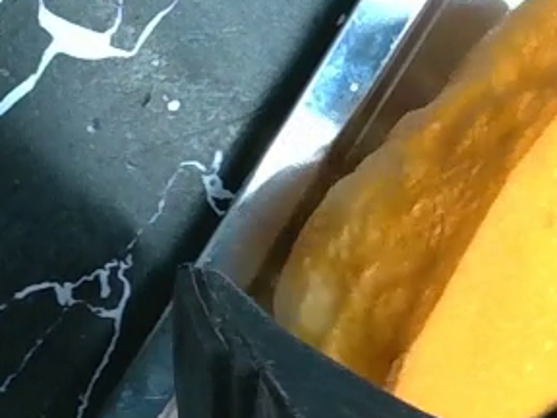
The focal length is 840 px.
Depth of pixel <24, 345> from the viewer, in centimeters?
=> It's about 16.9 cm away.
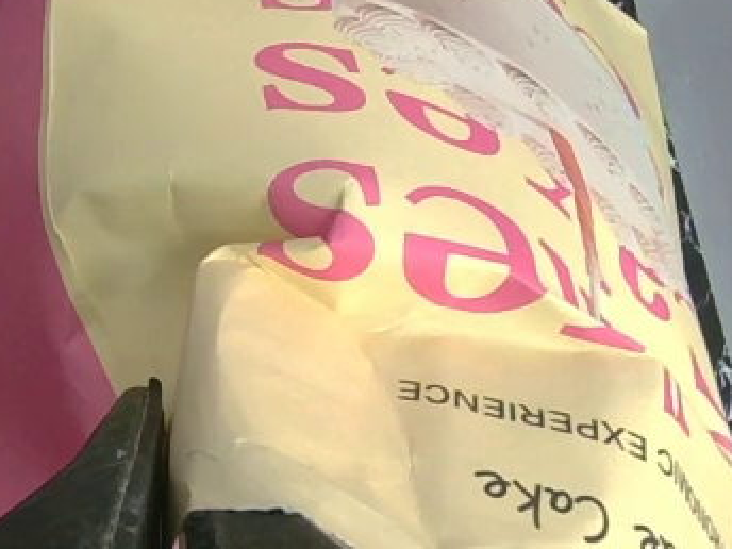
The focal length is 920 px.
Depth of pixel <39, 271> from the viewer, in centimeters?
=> It's about 14.4 cm away.
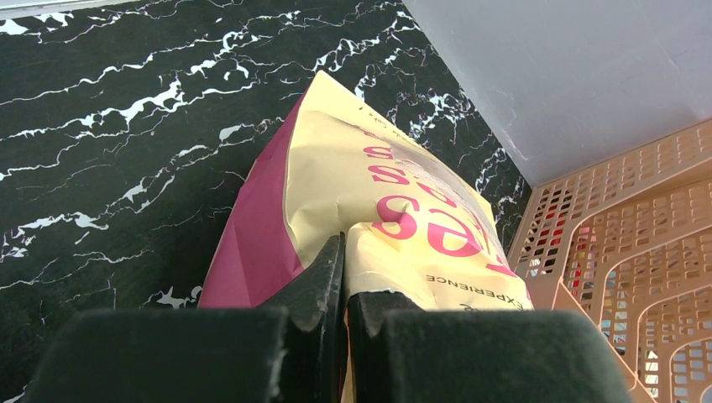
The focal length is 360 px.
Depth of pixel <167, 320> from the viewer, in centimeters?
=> It's about 3.4 cm away.
